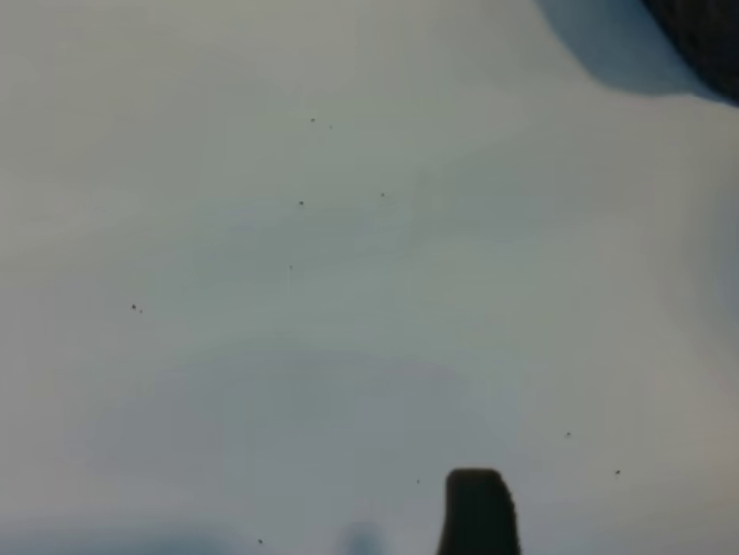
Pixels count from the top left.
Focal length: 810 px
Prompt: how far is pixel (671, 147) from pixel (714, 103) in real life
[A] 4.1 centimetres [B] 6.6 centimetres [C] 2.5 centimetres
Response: A

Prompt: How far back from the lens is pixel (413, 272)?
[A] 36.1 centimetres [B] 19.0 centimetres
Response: A

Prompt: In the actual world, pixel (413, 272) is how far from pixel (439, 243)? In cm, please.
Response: 2.0 centimetres

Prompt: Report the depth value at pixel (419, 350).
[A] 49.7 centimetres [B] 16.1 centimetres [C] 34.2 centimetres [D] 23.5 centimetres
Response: C

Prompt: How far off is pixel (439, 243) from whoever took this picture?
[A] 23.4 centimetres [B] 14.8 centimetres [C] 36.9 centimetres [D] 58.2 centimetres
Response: C

